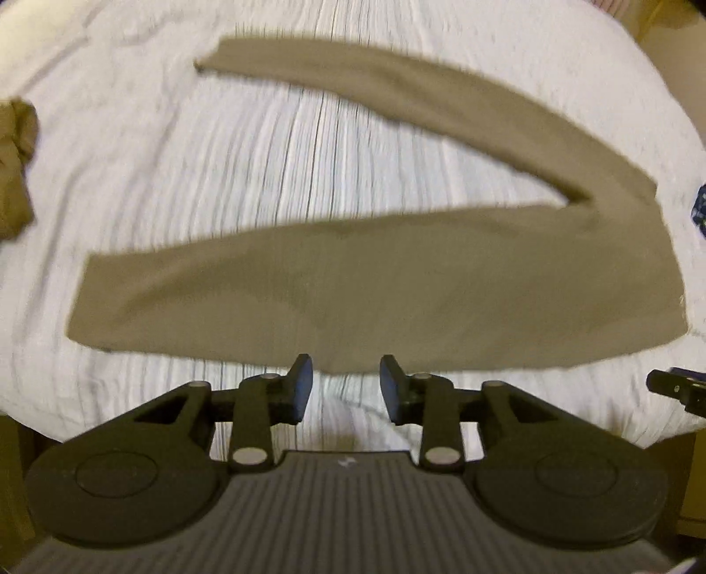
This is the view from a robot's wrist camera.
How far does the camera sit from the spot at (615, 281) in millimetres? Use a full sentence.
In camera coordinates, the spot at (615, 281) has a depth of 303 mm.
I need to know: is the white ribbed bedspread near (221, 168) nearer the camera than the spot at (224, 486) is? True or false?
False
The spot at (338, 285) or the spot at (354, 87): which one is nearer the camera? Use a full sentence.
In the comparison between the spot at (338, 285) and the spot at (354, 87), the closer to the camera is the spot at (338, 285).
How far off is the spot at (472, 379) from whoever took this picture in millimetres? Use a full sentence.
The spot at (472, 379) sits 268 mm from the camera.
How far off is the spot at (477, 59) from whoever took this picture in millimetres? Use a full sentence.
The depth of the spot at (477, 59) is 423 mm.
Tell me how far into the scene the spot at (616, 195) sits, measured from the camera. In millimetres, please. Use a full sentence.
The distance from the camera to the spot at (616, 195) comes out to 351 mm.
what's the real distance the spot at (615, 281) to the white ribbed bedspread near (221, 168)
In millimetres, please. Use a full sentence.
From the spot at (615, 281) to the white ribbed bedspread near (221, 168) it is 482 mm.
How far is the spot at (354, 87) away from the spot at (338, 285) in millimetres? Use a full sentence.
The Euclidean distance from the spot at (354, 87) to the spot at (338, 285) measures 272 mm.
